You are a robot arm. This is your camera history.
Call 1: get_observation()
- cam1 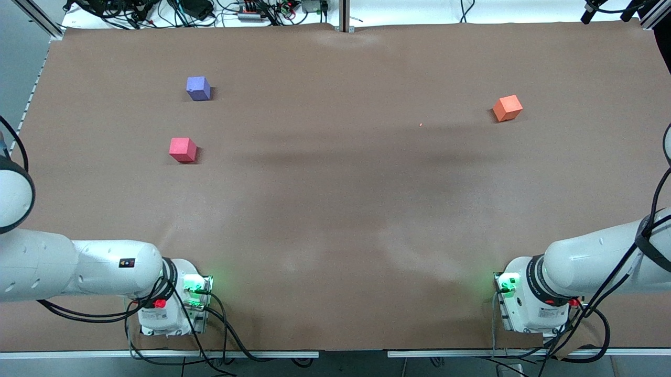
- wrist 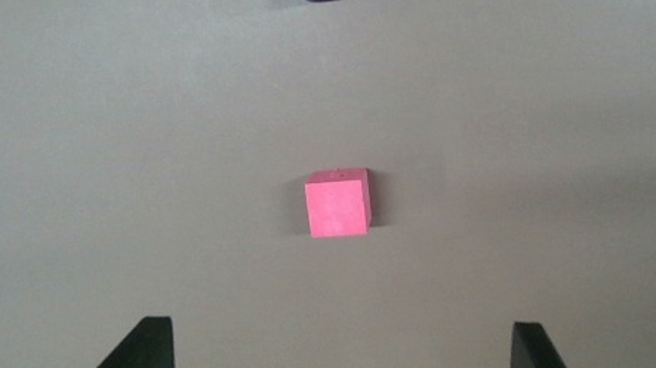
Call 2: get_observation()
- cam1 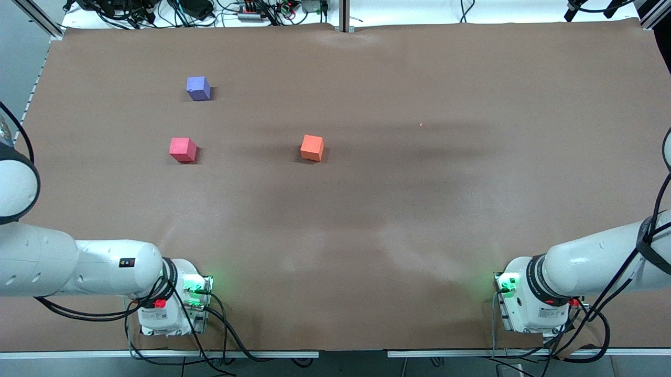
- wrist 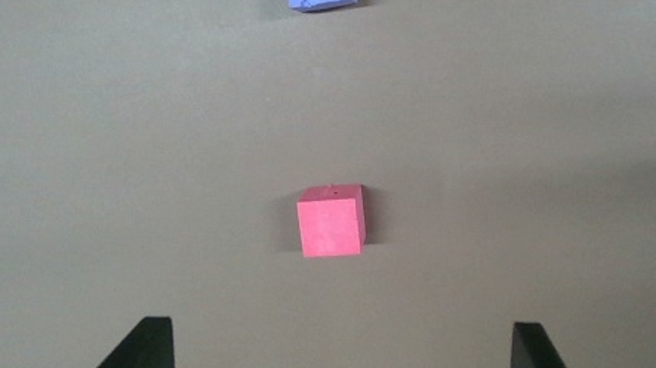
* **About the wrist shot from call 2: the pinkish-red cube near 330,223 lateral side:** left
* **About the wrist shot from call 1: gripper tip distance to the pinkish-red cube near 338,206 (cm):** 43.0
